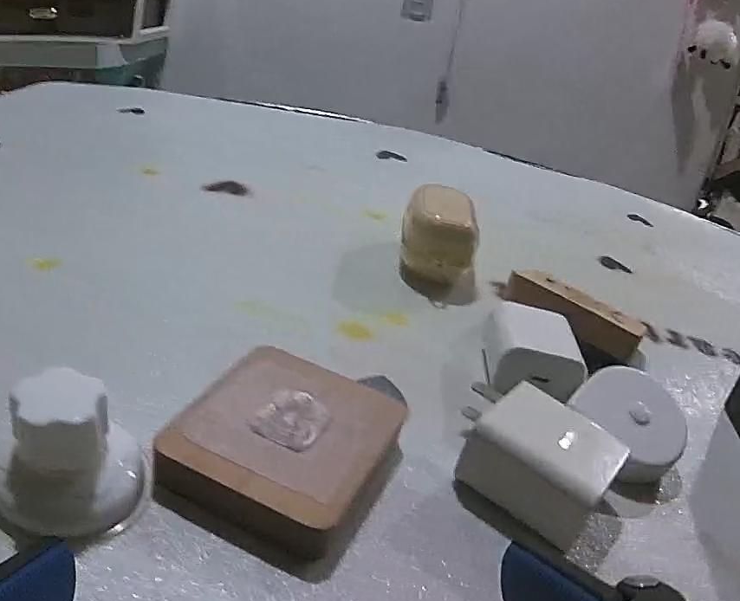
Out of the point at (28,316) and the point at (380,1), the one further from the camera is the point at (380,1).
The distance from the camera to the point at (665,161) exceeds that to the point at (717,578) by 101.1cm.
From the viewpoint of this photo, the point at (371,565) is 18.3cm away.
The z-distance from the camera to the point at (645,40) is 110.8cm.
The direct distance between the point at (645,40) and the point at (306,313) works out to 111.5cm.
